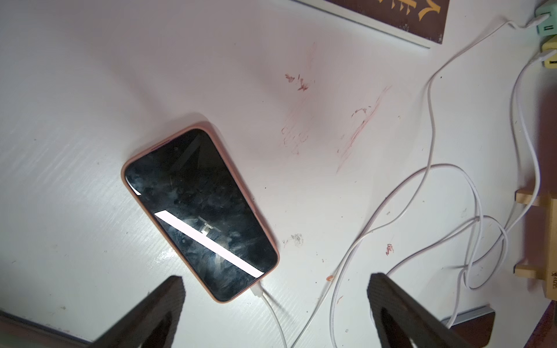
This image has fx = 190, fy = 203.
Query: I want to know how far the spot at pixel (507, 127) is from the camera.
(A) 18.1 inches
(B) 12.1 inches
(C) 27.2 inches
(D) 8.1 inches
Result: (B) 12.1 inches
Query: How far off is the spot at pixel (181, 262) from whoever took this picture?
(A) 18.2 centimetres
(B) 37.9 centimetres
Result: (A) 18.2 centimetres
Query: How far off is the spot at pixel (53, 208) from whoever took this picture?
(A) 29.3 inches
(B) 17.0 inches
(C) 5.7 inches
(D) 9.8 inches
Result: (C) 5.7 inches
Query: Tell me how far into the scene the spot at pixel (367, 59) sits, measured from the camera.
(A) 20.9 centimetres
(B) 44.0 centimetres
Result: (A) 20.9 centimetres
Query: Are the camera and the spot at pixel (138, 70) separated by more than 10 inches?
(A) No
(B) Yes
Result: (A) No
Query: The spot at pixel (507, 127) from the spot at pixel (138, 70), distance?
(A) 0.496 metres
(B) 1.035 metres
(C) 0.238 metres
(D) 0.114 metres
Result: (A) 0.496 metres
